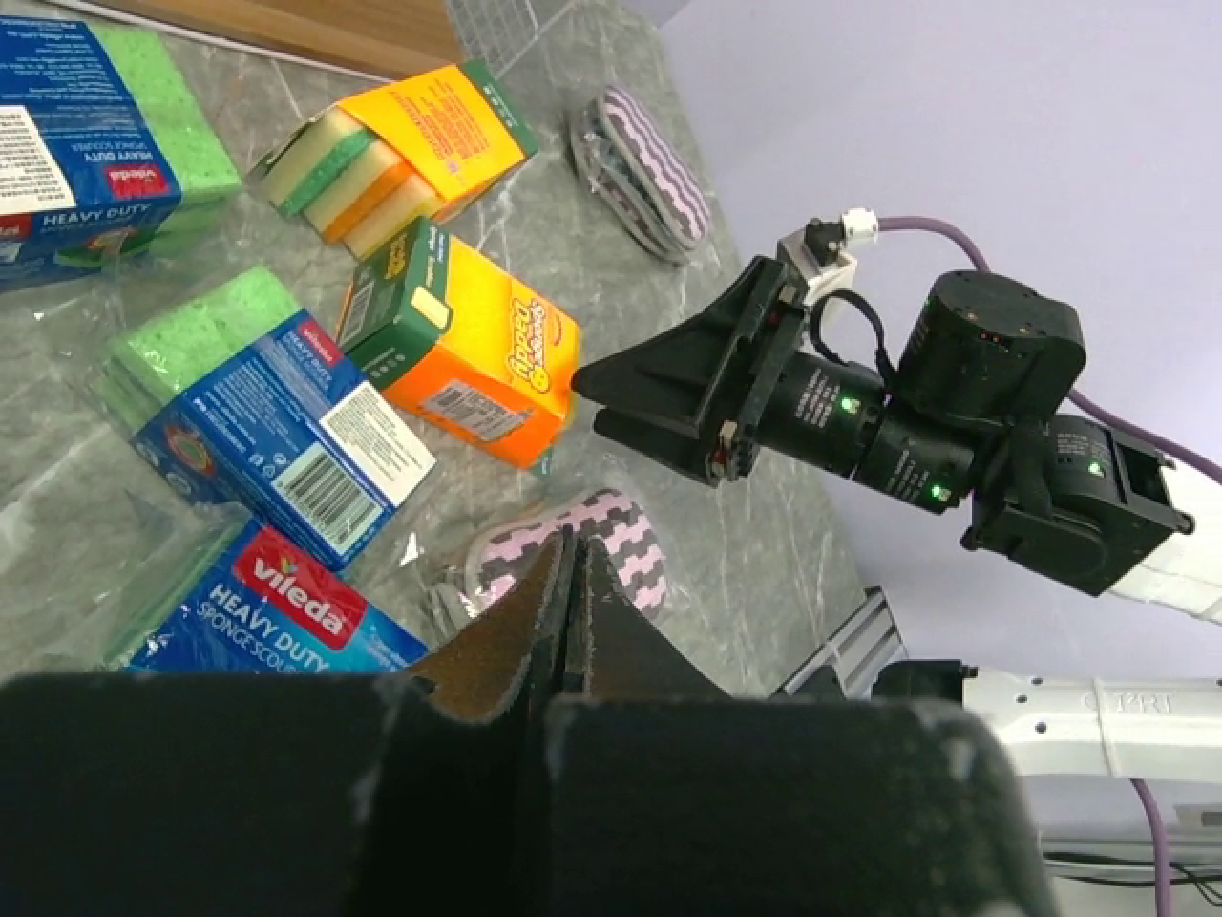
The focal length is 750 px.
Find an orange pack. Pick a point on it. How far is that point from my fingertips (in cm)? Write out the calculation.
Where the fingertips would meet: at (578, 552), depth ≈ 14.9 cm
Orange pack: at (461, 344), depth ≈ 38.0 cm
Ahead = object depth - fingertip depth = 38.0 - 14.9 = 23.1 cm
Right of the fingertips ≈ -6.9 cm
Down from the fingertips ≈ -7.8 cm
Total distance = √(ahead² + right² + down²) = √(23.1² + (-6.9)² + (-7.8)²) = 25.3 cm
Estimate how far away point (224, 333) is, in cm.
29.1
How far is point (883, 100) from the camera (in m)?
0.758
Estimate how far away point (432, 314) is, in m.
0.368
